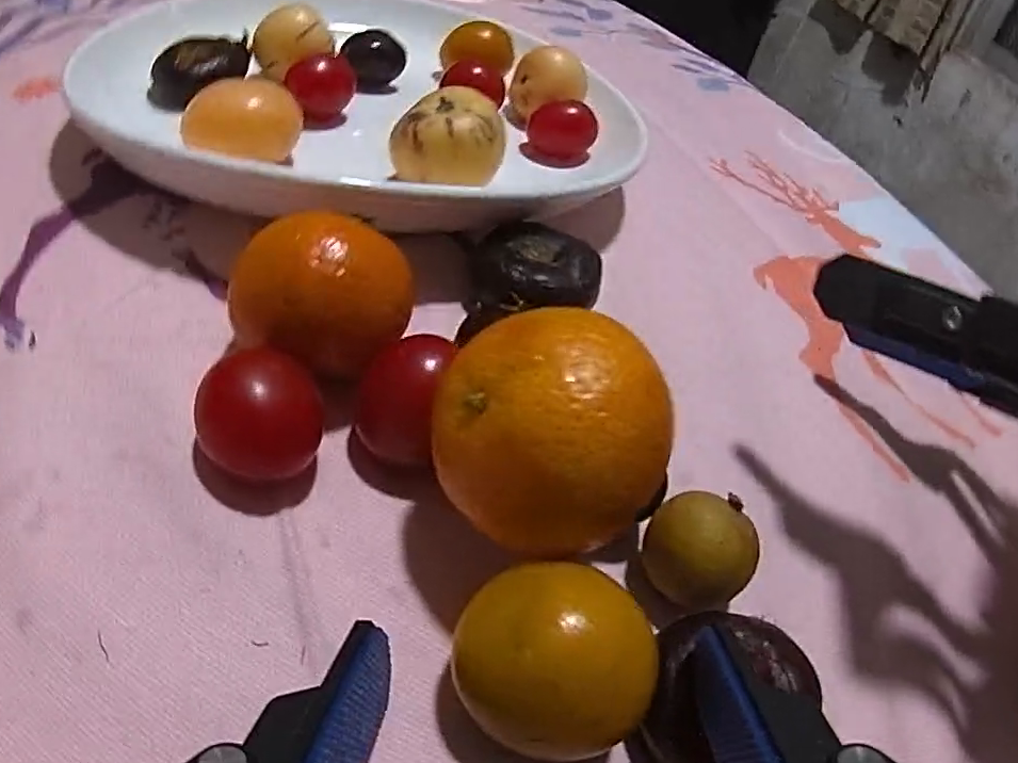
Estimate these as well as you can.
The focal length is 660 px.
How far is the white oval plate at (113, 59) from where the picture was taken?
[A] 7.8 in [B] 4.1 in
[A] 7.8 in
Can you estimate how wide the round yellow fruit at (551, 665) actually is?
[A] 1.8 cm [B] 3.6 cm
[B] 3.6 cm
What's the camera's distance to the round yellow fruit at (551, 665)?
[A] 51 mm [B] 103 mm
[B] 103 mm
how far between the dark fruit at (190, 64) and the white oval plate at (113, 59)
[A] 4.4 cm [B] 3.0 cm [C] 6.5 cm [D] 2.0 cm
[A] 4.4 cm
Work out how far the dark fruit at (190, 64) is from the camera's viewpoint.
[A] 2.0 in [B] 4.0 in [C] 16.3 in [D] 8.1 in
[D] 8.1 in
